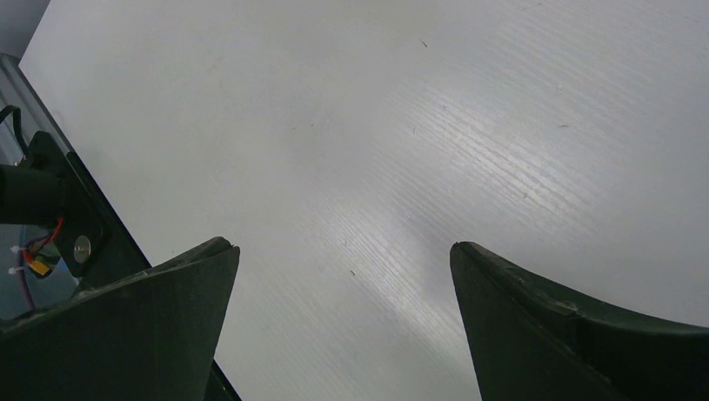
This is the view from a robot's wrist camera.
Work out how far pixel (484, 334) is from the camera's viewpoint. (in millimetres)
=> I'd say 115 millimetres.
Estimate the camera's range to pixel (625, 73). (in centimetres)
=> 21.3 centimetres or so.
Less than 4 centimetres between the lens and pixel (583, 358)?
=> No.
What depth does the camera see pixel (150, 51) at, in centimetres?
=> About 39.3 centimetres from the camera.
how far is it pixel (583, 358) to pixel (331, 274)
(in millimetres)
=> My estimate is 219 millimetres.
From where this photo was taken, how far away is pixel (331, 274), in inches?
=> It's roughly 10.9 inches from the lens.
